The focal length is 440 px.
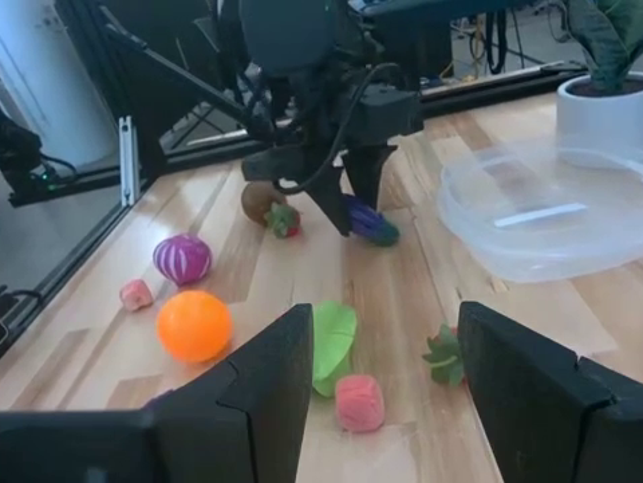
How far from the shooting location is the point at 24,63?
362.8 centimetres

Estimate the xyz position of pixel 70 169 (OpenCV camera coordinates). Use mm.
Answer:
(-467, -133, 836)

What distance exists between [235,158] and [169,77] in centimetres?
15.8

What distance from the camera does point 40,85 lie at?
12.212ft

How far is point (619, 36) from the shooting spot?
1.267 feet

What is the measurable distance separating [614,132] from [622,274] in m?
0.19

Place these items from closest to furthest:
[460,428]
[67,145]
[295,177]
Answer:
1. [460,428]
2. [295,177]
3. [67,145]

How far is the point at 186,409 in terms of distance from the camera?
5.8 cm

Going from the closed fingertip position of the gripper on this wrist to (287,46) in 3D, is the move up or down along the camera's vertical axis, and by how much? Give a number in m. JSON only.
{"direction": "up", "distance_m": 0.150}

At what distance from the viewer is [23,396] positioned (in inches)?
13.97

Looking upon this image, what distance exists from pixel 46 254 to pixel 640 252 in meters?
0.66

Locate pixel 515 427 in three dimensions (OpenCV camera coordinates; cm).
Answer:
(3.5, 3.3, 7.6)

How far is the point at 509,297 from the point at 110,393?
0.31 m

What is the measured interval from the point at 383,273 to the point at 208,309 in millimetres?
150

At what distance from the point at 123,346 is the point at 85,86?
4.22 m

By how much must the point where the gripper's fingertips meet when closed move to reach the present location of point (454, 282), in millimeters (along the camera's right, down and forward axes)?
(90, 13, 236)

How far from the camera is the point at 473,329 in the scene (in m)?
0.09

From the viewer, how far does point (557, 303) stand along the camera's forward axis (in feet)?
0.97

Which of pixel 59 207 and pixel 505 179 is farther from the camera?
pixel 59 207

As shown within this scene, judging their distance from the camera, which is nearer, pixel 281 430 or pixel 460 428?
pixel 281 430

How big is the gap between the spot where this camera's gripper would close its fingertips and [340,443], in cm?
17.1

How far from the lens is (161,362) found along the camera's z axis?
13.72 inches

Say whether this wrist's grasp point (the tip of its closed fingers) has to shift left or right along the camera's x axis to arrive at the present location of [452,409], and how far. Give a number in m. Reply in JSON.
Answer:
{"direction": "right", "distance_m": 0.060}

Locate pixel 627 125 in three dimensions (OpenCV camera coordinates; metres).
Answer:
(0.304, -0.115, 0.413)

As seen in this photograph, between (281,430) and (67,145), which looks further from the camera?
(67,145)

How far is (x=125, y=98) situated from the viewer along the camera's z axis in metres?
0.70

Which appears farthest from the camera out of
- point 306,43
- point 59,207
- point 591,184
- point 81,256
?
point 59,207
